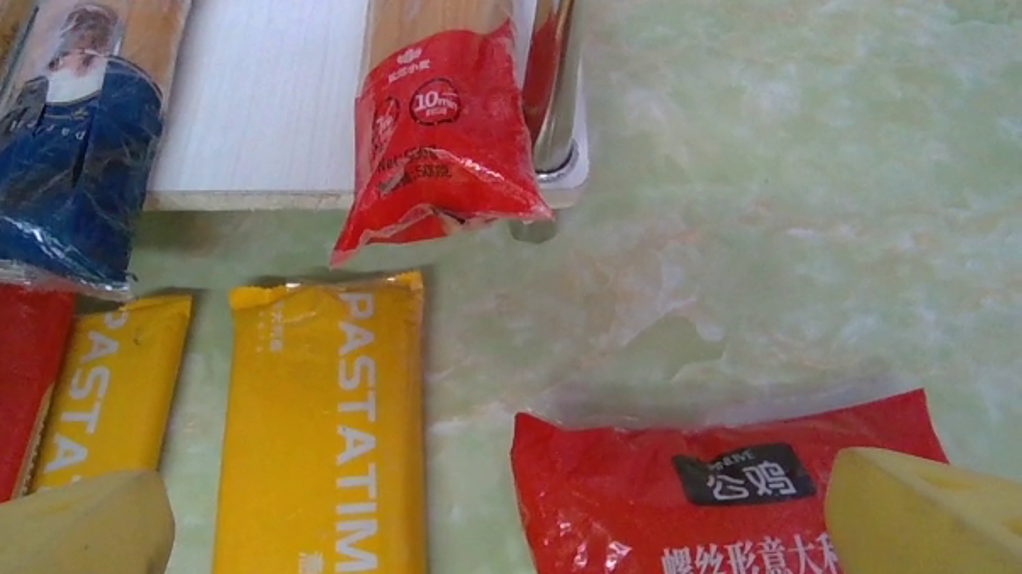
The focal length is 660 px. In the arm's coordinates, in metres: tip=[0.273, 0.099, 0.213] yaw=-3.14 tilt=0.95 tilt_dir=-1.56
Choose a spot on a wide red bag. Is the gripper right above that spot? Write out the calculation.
Wide red bag: at (700, 537)
Going straight down, the gripper lands at: (509, 567)
Offset right in the picture ≈ 0.066 m
Offset up in the picture ≈ 0.005 m
Picture right, in the arm's axes = (cos(yaw), sin(yaw)) = (cos(-3.14), sin(-3.14)) = (-1.000, -0.002)
Picture up, in the arm's axes = (-sin(yaw), cos(yaw)) = (0.002, -1.000)
Move = offset right × picture right + offset up × picture up = 0.066 × (-1.000, -0.002) + 0.005 × (0.002, -1.000) = (-0.066, -0.005) m
Target = tip + move = (0.273, 0.099) + (-0.066, -0.005) = (0.207, 0.094) m
Distance to move = √((-0.066)² + (-0.005)²) = 0.066 m
Lined up (within 0.02 m)? 0.066 ≥ 0.02, so no
